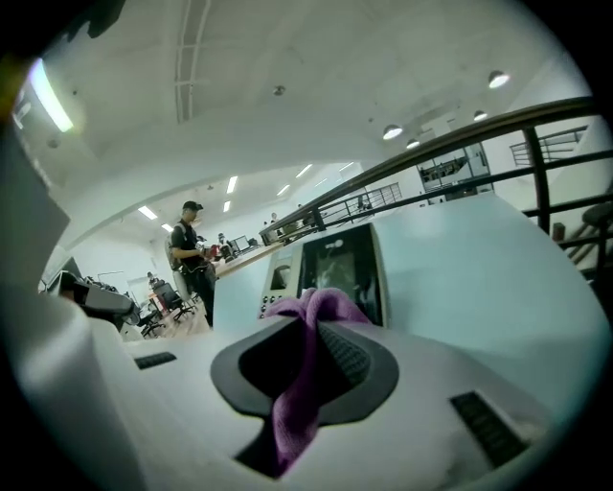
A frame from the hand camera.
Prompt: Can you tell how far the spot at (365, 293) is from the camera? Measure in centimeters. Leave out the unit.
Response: 11.6

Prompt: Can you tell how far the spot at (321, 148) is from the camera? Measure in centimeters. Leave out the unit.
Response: 327.6

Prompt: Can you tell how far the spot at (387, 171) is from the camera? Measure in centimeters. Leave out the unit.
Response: 67.2

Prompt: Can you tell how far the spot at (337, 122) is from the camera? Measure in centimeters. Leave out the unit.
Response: 328.7

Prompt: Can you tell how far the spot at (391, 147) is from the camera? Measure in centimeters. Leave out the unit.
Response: 501.9

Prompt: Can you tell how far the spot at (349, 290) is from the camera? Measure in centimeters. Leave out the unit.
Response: 12.6

